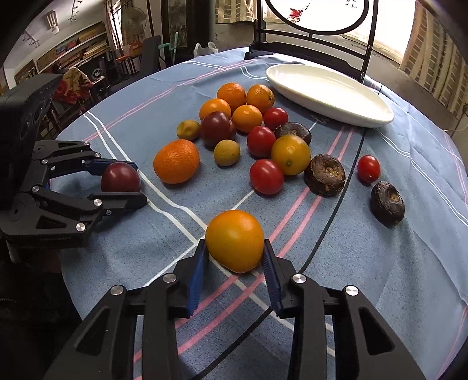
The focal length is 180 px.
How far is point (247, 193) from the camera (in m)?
0.155
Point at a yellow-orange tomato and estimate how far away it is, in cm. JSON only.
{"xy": [234, 240], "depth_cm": 10.0}
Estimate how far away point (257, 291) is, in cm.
10.8
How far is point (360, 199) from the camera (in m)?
0.152
